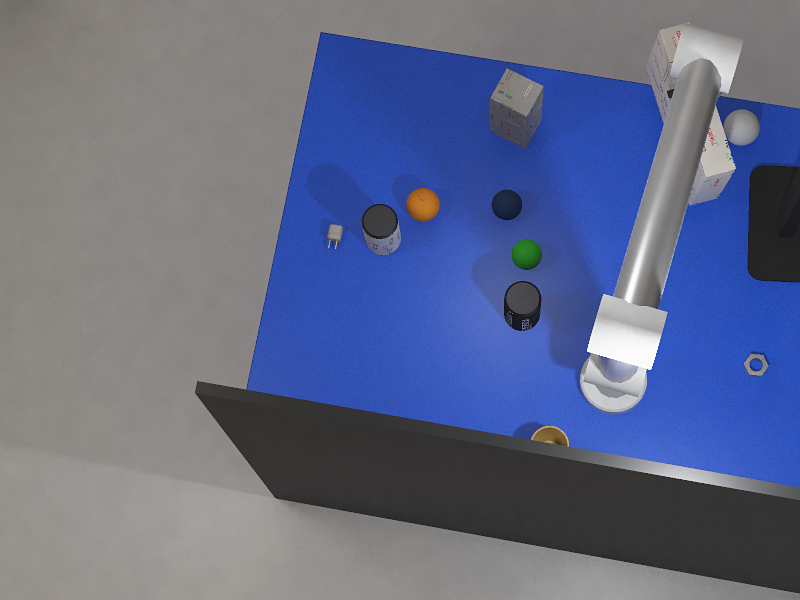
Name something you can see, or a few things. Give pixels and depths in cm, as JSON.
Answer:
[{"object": "ball", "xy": [741, 127], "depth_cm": 367.7}, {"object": "nut", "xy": [758, 359], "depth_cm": 362.5}]

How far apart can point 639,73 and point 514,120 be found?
3.419 feet

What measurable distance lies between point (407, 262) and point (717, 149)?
618 mm

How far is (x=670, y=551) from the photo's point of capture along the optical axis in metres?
4.024

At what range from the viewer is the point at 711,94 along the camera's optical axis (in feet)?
10.474

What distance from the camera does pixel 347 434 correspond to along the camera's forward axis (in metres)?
3.345

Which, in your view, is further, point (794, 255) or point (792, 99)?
point (792, 99)

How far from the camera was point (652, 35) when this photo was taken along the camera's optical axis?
4.613 metres

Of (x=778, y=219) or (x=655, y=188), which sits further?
(x=778, y=219)

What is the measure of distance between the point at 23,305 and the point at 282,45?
845 millimetres

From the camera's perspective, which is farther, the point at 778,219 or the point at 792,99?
the point at 792,99

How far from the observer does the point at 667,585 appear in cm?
431.5

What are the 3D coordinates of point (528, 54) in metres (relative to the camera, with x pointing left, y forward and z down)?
(-0.296, 4.616, -0.566)

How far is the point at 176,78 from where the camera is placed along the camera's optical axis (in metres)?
4.643

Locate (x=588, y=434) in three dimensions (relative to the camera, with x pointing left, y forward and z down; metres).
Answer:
(-0.341, 3.621, 0.243)

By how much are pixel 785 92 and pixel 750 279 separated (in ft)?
3.343

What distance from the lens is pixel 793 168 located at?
3710 mm

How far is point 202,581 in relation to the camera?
4.364 meters
